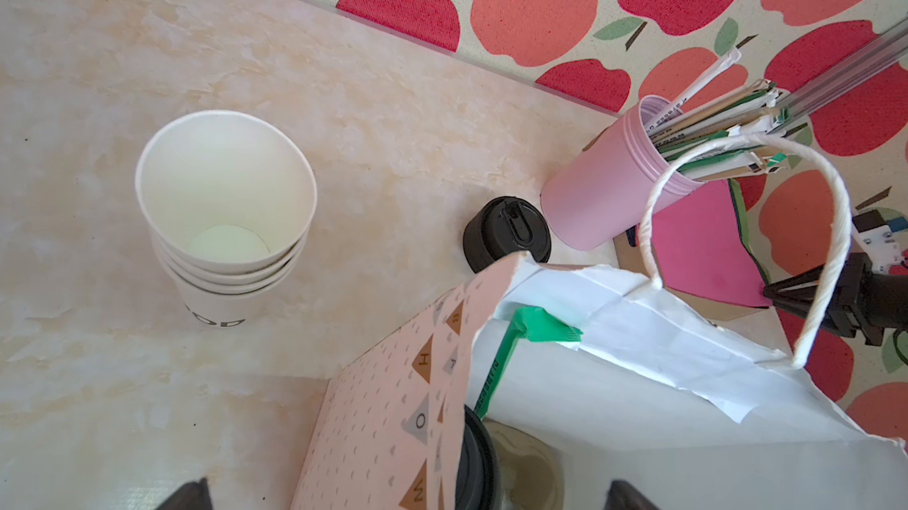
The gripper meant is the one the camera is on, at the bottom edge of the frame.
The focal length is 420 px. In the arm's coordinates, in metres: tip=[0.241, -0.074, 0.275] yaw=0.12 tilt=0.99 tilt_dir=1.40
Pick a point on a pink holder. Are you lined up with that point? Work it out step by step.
Pink holder: at (592, 199)
Going straight down, the gripper lands at: (263, 490)
Error right in the picture ≈ 0.306 m
Error up in the picture ≈ 0.270 m
Picture right, in the arm's axes = (cos(yaw), sin(yaw)) = (cos(0.12), sin(0.12)) = (0.993, 0.120)
Picture up, in the arm's axes = (-sin(yaw), cos(yaw)) = (-0.120, 0.993)
Move = error right × picture right + error up × picture up = 0.306 × (0.993, 0.120) + 0.270 × (-0.120, 0.993) = (0.271, 0.305) m
Target = tip + move = (0.241, -0.074) + (0.271, 0.305) = (0.512, 0.231) m
Distance to move = √(0.271² + 0.305²) = 0.408 m
Lined up (within 0.02 m)? 0.408 ≥ 0.02, so no
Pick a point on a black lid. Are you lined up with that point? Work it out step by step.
Black lid: at (479, 491)
Going straight down, the gripper lands at: (263, 490)
Error right in the picture ≈ 0.080 m
Error up in the picture ≈ -0.001 m
Picture right, in the arm's axes = (cos(yaw), sin(yaw)) = (cos(0.12), sin(0.12)) = (0.993, 0.120)
Picture up, in the arm's axes = (-sin(yaw), cos(yaw)) = (-0.120, 0.993)
Move = error right × picture right + error up × picture up = 0.080 × (0.993, 0.120) + (-0.001) × (-0.120, 0.993) = (0.080, 0.009) m
Target = tip + move = (0.241, -0.074) + (0.080, 0.009) = (0.321, -0.065) m
Distance to move = √(0.080² + 0.009²) = 0.081 m
Lined up (within 0.02 m)? 0.081 ≥ 0.02, so no
